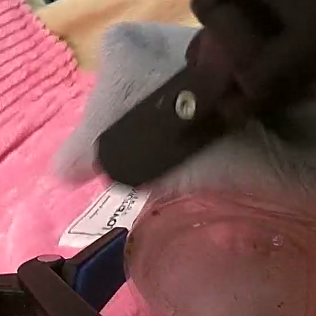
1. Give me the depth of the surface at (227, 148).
Its depth is about 4.5 inches.
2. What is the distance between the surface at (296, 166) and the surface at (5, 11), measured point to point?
About 23.0 inches.
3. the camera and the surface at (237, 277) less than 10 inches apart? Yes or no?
Yes
